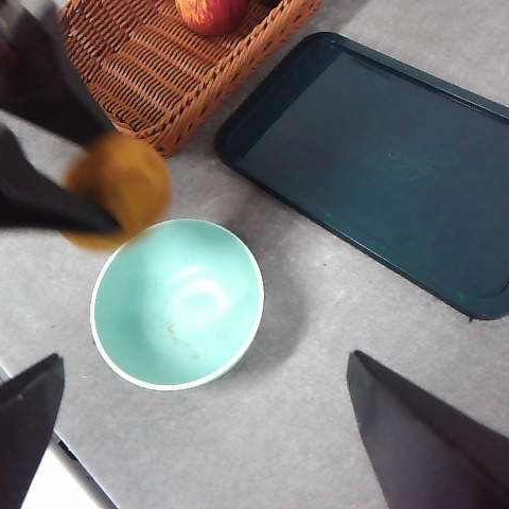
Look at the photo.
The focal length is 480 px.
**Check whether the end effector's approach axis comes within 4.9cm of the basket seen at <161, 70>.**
no

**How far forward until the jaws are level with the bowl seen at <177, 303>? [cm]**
23.3cm forward.

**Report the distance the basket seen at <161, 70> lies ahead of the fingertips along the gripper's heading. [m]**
0.400m or so.

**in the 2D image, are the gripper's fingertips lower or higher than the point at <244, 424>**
The gripper's fingertips are higher in the 2D image.

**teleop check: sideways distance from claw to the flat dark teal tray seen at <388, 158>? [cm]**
Estimate: 14.6cm to the right.

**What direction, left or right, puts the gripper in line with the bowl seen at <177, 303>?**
Going by the photo, left.

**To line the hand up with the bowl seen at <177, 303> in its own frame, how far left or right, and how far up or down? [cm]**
Move 2.3cm to the left and 10.2cm down.

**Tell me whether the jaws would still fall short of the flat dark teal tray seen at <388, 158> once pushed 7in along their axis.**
yes

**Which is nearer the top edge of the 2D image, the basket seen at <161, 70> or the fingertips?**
The basket seen at <161, 70> is nearer the top of the 2D image than the fingertips.

